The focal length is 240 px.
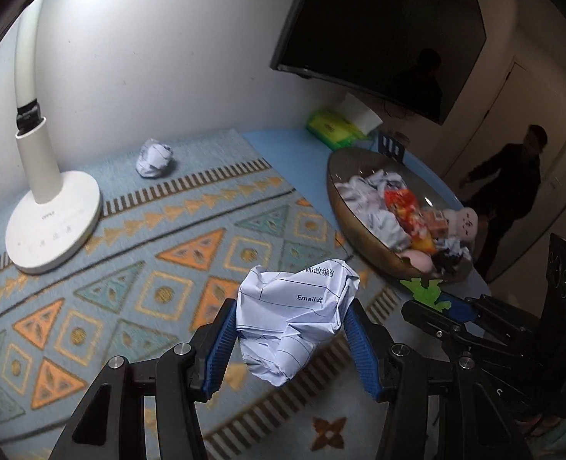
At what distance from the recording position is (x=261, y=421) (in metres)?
0.14

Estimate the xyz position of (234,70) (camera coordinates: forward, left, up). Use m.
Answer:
(0.321, 0.081, 0.264)

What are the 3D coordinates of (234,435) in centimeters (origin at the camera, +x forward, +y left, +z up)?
(12.9, 4.0, -15.9)

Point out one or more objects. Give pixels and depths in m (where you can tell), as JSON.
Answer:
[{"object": "green tissue pack", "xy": [331, 128], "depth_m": 0.486}, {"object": "bowl", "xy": [339, 217], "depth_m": 0.256}, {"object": "lit white desk lamp", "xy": [50, 217]}, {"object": "person", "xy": [512, 178]}, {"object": "green toy", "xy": [427, 290], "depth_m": 0.176}, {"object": "dark screen", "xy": [377, 40]}]

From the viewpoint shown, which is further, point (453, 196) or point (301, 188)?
point (453, 196)

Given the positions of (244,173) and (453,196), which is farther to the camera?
(453,196)

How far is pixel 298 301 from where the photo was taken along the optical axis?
0.346 ft

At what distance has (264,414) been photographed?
14.8cm

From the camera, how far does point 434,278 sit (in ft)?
0.70

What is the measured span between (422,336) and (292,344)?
235 mm

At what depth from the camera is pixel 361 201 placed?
252 millimetres

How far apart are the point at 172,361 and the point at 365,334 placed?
7.5cm

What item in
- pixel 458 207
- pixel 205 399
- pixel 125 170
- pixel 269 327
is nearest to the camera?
pixel 205 399

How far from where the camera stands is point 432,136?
1.14 meters

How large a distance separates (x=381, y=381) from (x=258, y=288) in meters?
0.07

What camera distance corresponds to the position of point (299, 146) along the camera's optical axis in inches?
18.36

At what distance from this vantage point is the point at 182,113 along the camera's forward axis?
32.4 cm

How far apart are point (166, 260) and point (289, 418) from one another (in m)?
0.19
